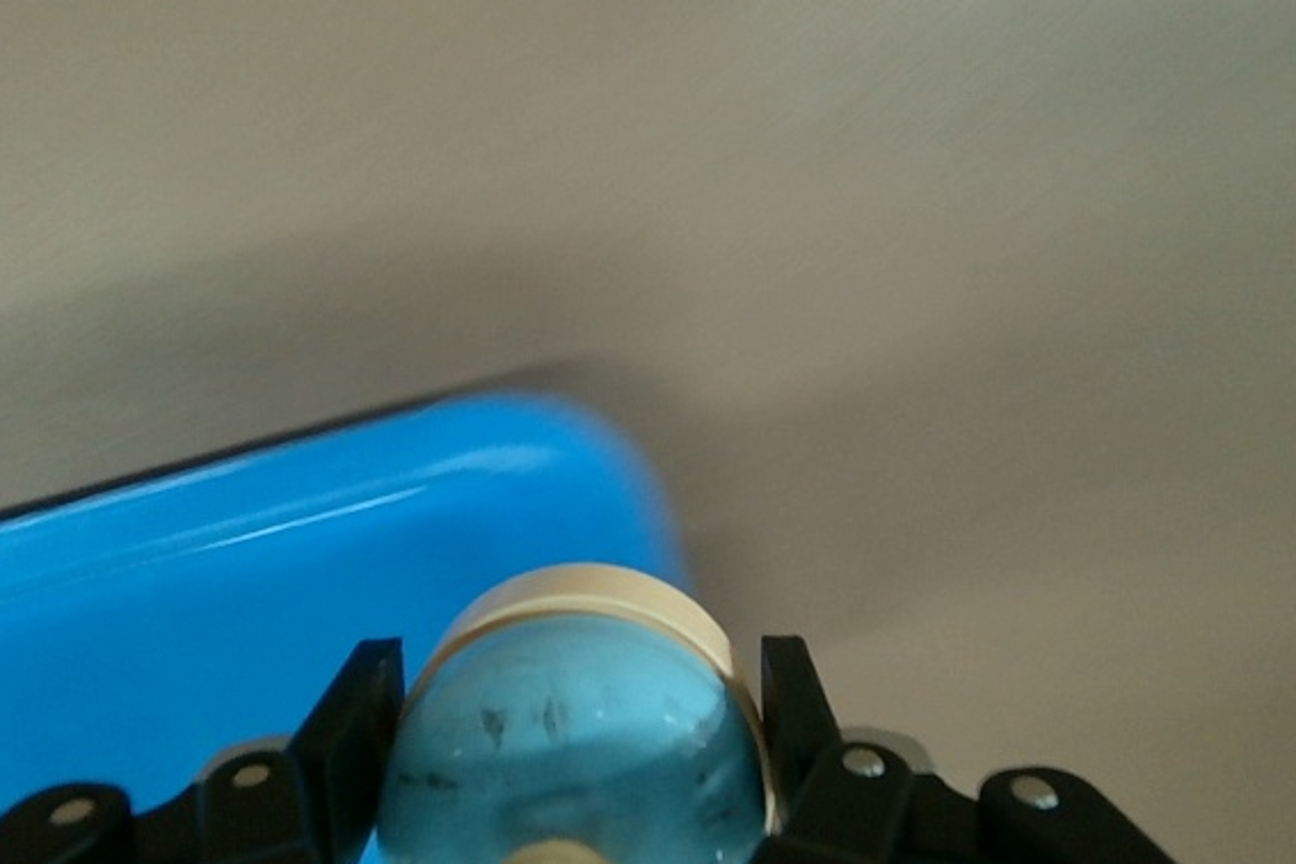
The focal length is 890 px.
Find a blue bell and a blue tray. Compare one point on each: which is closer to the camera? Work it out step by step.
Blue bell: pixel (579, 769), depth ≈ 11.7 cm
Blue tray: pixel (131, 574), depth ≈ 22.4 cm
Compare the depths: 11.7 < 22.4
Closer to the camera: blue bell
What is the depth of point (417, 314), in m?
0.219
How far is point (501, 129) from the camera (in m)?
0.213
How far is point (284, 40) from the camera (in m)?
0.207
